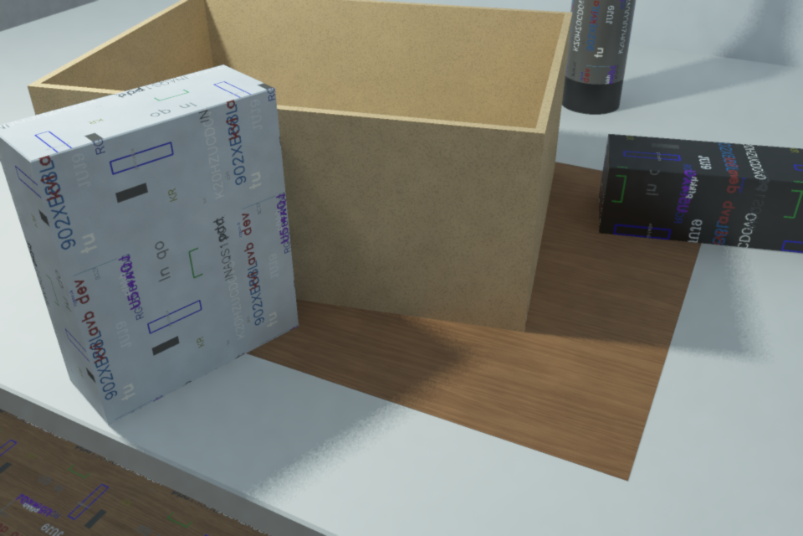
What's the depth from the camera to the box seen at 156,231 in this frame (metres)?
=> approximately 0.499 m
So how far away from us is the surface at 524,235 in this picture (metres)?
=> approximately 0.572 m
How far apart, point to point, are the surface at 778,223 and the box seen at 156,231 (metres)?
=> approximately 0.537 m
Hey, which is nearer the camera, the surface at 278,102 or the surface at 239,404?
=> the surface at 239,404
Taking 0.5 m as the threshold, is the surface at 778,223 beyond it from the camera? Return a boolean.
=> true
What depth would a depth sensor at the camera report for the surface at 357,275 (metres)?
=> approximately 0.629 m
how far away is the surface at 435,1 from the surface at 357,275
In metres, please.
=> approximately 0.858 m
